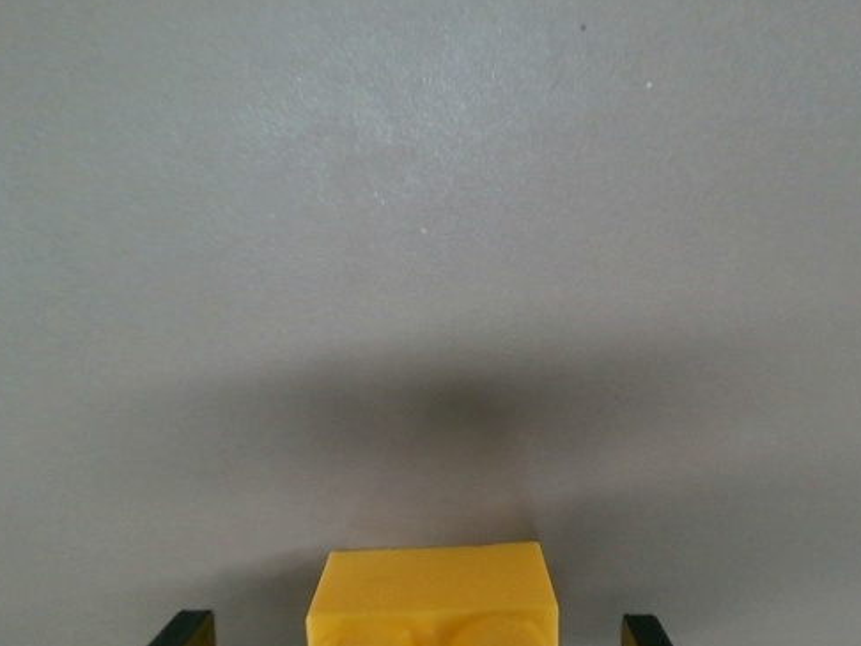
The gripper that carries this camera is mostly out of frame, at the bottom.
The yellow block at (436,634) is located 0.2 in from the end effector's fingertips.
